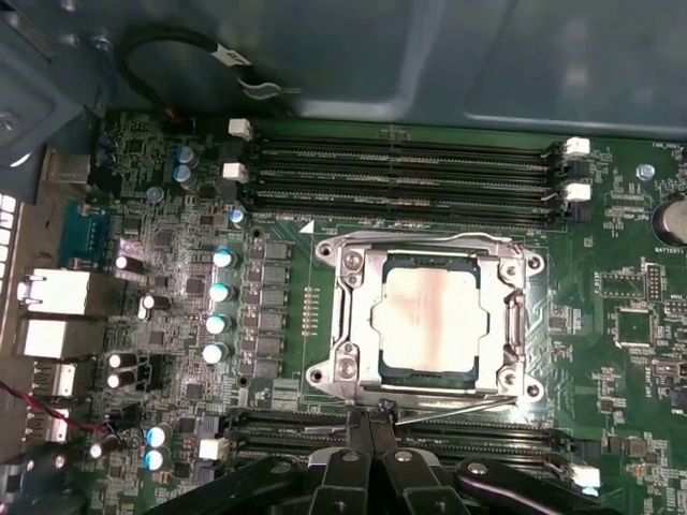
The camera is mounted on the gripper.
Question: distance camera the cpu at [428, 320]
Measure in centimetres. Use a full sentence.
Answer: Relative to the camera, the cpu at [428, 320] sits at a depth of 18.3 centimetres.

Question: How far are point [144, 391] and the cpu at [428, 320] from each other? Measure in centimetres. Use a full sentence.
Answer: The distance from point [144, 391] to the cpu at [428, 320] is 12.4 centimetres.

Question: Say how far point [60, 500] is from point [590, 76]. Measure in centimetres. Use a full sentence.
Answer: Measured in 3D, the distance from point [60, 500] to point [590, 76] is 27.3 centimetres.

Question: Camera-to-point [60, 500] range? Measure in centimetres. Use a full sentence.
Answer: Along the camera's viewing axis, point [60, 500] is 17.6 centimetres out.

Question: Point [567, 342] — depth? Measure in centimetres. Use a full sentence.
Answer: From the viewpoint of this photo, point [567, 342] is 18.9 centimetres away.

